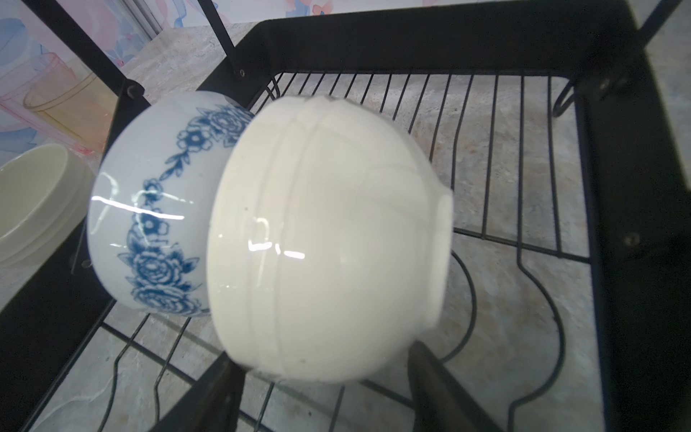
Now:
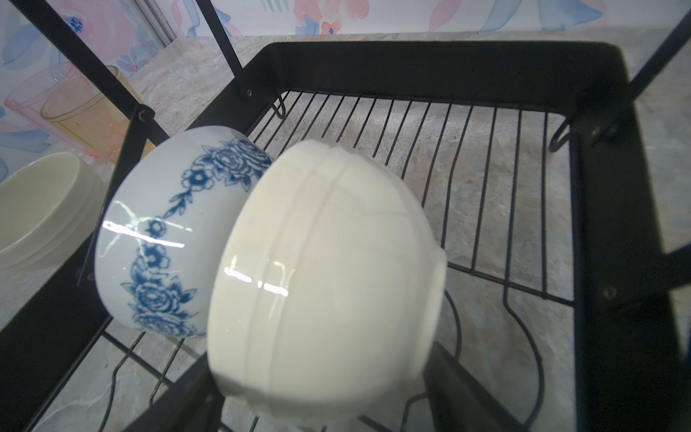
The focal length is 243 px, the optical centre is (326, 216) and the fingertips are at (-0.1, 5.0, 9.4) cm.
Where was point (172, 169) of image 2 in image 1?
[166, 130]
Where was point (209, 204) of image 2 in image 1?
[208, 165]
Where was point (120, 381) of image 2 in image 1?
[122, 373]
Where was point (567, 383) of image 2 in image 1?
[585, 342]
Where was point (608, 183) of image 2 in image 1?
[623, 134]
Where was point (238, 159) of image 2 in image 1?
[236, 121]
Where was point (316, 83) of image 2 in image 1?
[310, 61]
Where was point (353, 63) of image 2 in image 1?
[349, 37]
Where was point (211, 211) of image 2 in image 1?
[210, 172]
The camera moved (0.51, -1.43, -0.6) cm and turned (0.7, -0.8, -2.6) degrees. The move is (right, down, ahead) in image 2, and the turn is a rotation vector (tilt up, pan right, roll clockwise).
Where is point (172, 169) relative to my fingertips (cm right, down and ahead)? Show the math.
In image 1: (166, 130)
Lens distortion: small
Without the rotation = (166, 130) rotated by (-0.7, 0.8, 2.6) degrees = (175, 127)
Disparity in y = 127 − 169 = -42 px
Pixels from centre = 127 − 216 = -89 px
Depth = (focal length × move down − pixels from centre × move ahead) ÷ disparity = (243 × (-1.43) − (-89) × (-0.6)) ÷ (-42) = (-347.49 − 53.4) ÷ (-42) = -400.89 ÷ (-42) = 9.5 cm
Right of the camera = (x − centre x) × depth ÷ focal length = (172 − 326) × 9.5 ÷ 243 = -6.0 cm
Down from the camera = (y − centre y) × depth ÷ focal length = (169 − 216) × 9.5 ÷ 243 = -1.8 cm
From the fingertips = (right, down, depth) − fingertips = (-6.0, -1.8, 9.5) − (-0.1, 5.0, 9.4) = (-5.9, -6.8, 0.1) cm
Between the fingers? no
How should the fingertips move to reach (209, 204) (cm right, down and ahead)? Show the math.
In image 1: (208, 165)
Lens distortion: small
Without the rotation = (208, 165) rotated by (-0.7, 0.8, 2.6) degrees = (215, 163)
Disparity in y = 163 − 204 = -41 px
Pixels from centre = 163 − 216 = -53 px
Depth = (focal length × move down − pixels from centre × move ahead) ÷ disparity = (243 × (-1.43) − (-53) × (-0.6)) ÷ (-41) = (-347.49 − 31.8) ÷ (-41) = -379.29 ÷ (-41) = 9.3 cm
Right of the camera = (x − centre x) × depth ÷ focal length = (209 − 326) × 9.3 ÷ 243 = -4.5 cm
Down from the camera = (y − centre y) × depth ÷ focal length = (204 − 216) × 9.3 ÷ 243 = -0.5 cm
From the fingertips = (right, down, depth) − fingertips = (-4.5, -0.5, 9.3) − (-0.1, 5.0, 9.4) = (-4.4, -5.5, -0.1) cm
Between the fingers? no
